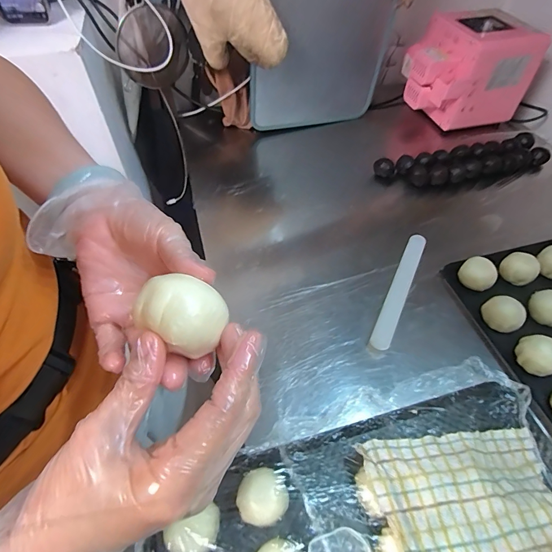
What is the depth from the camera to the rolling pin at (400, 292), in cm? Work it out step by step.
Edge pixels: (420, 235), (376, 350)
Actual size across the line of sight ≈ 18.3 cm
Size in pixels = √((420 - 376)² + (350 - 235)²) = 123 px
Focal length ≈ 360 px
Distance = focal length · actual size / size in pixels = 360 · 18.3 / 123 = 53.6 cm
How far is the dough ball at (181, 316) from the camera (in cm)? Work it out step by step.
Edge pixels: (138, 293), (222, 332)
Actual size across the line of sight ≈ 4.8 cm
Size in pixels = √((222 - 138)² + (332 - 293)²) = 93 px
Distance = focal length · actual size / size in pixels = 360 · 4.8 / 93 = 18.6 cm
